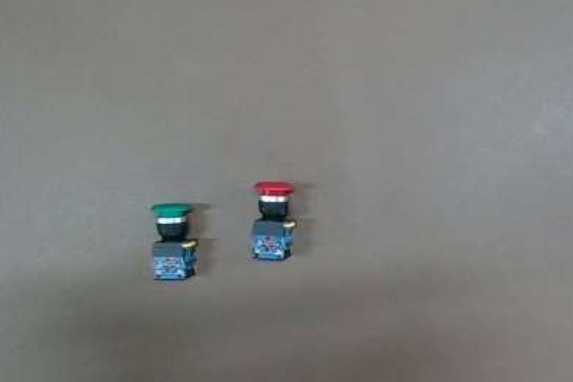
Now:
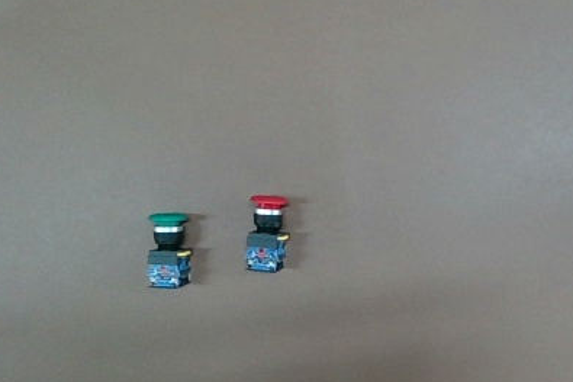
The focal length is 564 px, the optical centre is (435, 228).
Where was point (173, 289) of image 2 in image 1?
[179, 281]
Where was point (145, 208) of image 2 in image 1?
[147, 199]
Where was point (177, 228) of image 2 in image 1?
[181, 219]
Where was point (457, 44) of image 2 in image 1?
[462, 18]
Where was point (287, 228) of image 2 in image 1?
[294, 215]
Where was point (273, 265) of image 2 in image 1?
[280, 253]
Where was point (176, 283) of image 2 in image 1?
[182, 275]
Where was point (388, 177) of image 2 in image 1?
[395, 159]
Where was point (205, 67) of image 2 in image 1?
[202, 51]
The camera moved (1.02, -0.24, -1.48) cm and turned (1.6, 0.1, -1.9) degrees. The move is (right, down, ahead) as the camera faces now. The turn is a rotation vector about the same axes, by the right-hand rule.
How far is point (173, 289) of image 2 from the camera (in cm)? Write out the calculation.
Same point in image 1: (179, 281)
Lens distortion: small
With the camera's turn undone = (179, 281) rotated by (-1.6, -0.1, 1.9) degrees = (175, 288)
Shift in x = 175 - 173 = 2 px, too small to triangulate
Depth ≈ 62.1 cm
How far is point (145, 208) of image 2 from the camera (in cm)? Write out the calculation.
Same point in image 1: (147, 199)
Lens distortion: small
With the camera's turn undone = (147, 199) rotated by (-1.6, -0.1, 1.9) degrees = (147, 205)
Shift in y = 205 - 208 = -3 px, too small to triangulate
Depth ≈ 61.8 cm
